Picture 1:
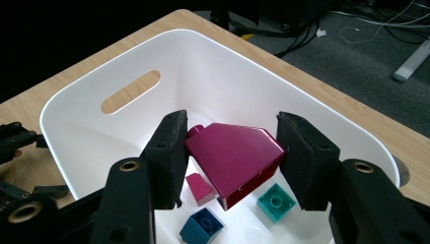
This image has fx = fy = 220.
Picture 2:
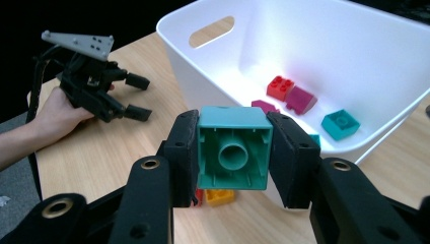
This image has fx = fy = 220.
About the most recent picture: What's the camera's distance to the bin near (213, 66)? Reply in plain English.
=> It's roughly 37.0 cm from the lens.
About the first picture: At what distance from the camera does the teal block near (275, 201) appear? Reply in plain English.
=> Close to 25.8 cm.
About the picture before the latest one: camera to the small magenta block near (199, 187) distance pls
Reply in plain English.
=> 26.1 cm from the camera.
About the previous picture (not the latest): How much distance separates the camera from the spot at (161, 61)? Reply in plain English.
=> Close to 27.3 cm.
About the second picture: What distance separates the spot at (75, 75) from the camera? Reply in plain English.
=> About 31.0 cm from the camera.
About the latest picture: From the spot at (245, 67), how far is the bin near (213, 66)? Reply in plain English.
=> Somewhere around 6.6 cm.
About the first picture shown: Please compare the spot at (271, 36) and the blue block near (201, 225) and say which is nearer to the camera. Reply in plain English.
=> It looks like the blue block near (201, 225) is nearer.
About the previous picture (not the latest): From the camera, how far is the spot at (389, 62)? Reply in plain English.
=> Close to 133.6 cm.
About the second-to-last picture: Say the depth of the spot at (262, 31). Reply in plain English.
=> It's about 154.5 cm away.
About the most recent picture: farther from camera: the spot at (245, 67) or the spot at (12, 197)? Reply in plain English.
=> The farther one is the spot at (12, 197).
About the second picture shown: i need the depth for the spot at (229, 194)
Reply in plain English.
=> I'd say 25.8 cm.
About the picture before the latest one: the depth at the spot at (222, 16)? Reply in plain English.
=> Depth: 137.5 cm.
